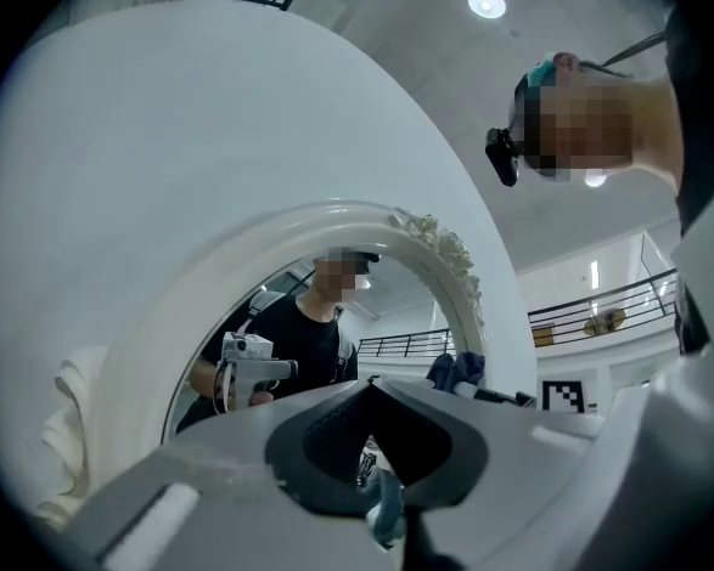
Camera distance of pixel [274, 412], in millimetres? 65 mm
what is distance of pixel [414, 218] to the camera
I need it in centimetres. 27.0 cm
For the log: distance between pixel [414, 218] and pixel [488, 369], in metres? 0.347 m
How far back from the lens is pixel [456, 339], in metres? 0.356 m
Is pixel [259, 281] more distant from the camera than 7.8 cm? yes
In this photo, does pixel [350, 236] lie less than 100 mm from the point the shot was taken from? no
